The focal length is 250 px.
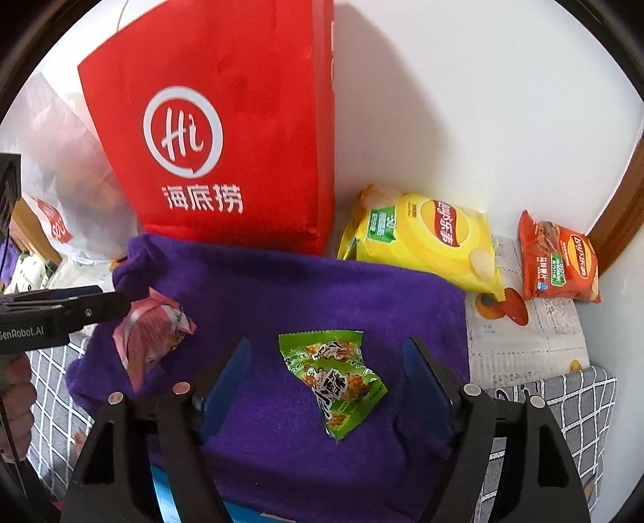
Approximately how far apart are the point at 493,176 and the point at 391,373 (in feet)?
0.849

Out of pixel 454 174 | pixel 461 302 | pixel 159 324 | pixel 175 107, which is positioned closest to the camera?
pixel 175 107

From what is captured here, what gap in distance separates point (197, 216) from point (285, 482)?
245 millimetres

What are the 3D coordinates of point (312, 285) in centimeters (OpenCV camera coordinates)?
(-1.4, 1.1, 23.0)

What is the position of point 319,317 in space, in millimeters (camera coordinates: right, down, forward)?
(-6, 38, 217)

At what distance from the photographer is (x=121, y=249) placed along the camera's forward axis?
10.08 inches

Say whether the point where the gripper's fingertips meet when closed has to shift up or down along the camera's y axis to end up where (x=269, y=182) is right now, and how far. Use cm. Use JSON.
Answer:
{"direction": "up", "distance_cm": 10.6}

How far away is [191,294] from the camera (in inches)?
9.11

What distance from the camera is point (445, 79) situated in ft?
0.543

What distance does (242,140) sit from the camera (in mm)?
149

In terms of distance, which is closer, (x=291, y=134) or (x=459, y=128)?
(x=291, y=134)

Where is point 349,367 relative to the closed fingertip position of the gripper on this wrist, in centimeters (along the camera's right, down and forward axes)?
(1.2, 2.1, 1.6)

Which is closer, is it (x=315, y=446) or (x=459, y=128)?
(x=315, y=446)

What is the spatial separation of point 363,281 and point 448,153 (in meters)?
0.177

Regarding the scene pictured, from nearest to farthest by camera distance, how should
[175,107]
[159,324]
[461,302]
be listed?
[175,107], [159,324], [461,302]

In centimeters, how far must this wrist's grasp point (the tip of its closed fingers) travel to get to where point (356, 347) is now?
6.1

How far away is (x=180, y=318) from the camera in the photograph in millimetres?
185

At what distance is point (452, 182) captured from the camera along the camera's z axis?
26.1cm

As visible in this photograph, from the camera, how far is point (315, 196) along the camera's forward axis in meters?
0.181

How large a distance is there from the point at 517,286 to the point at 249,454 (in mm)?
344

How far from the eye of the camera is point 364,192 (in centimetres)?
27.6

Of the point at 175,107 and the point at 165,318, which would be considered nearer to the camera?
the point at 175,107

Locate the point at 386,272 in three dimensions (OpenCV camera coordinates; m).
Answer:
(0.053, -0.001, 0.218)

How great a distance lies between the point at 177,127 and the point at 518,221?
1.385 feet

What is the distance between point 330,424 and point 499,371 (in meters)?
0.166

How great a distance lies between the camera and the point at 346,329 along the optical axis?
210 millimetres

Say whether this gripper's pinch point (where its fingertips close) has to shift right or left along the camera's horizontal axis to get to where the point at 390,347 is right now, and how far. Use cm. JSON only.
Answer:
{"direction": "right", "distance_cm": 5.2}
